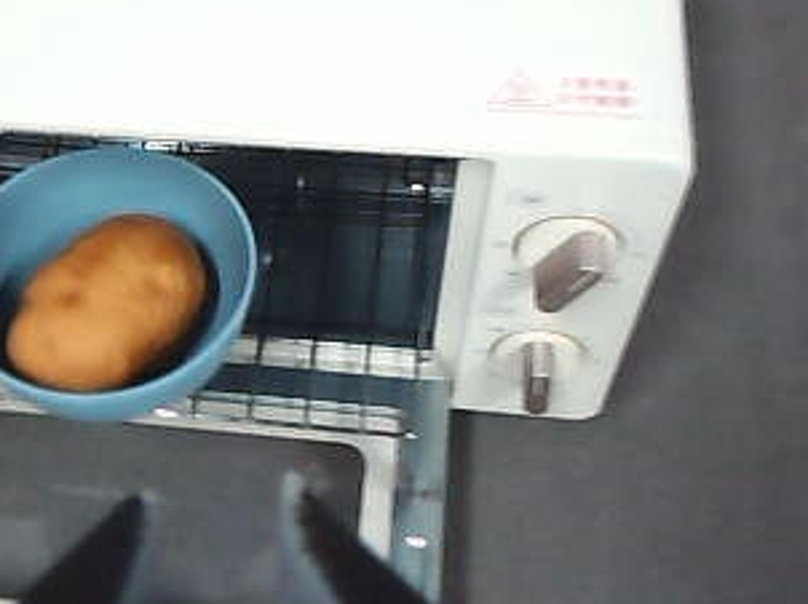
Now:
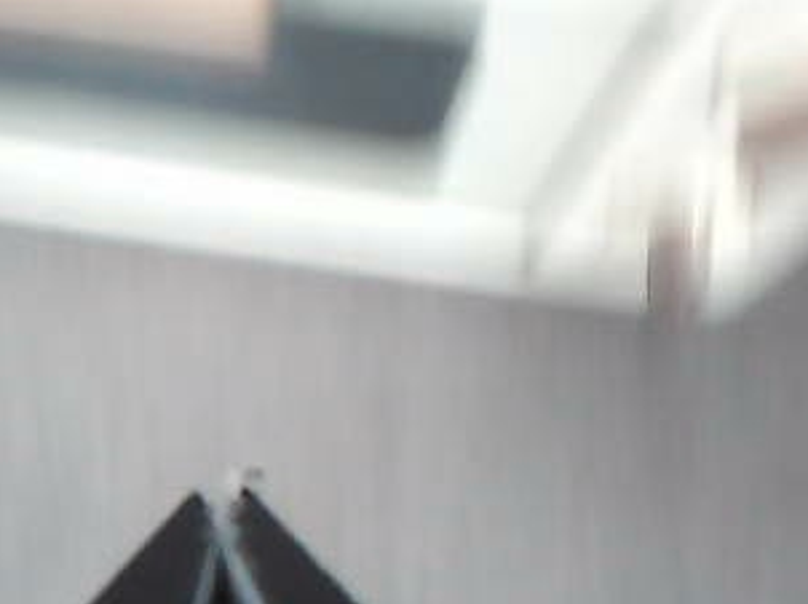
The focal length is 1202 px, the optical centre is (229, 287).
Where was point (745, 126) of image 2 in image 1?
[536, 284]
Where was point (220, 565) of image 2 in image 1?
on the gripper
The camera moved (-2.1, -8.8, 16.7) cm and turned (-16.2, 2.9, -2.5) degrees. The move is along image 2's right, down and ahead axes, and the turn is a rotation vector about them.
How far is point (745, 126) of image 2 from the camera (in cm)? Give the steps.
Match in image 1: (536, 284)
Lens distortion: small
Without the rotation = (536, 284) rotated by (16.2, -2.9, 2.5) degrees = (490, -50)
Parallax in x = 490 - 745 = -255 px
Pixels from centre = 490 - 229 = 261 px
Depth = (focal length * move right - pixels from centre * move ahead) / parallax = (1202 * (-2.1) - 261 * 16.7) / (-255) = (-2524.2 - 4358.7) / (-255) = -6882.9 / (-255) = 27.0 cm
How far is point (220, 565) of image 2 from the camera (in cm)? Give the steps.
Match in image 1: it moves with the camera, so can't triangulate
Estimated depth: about 11.2 cm
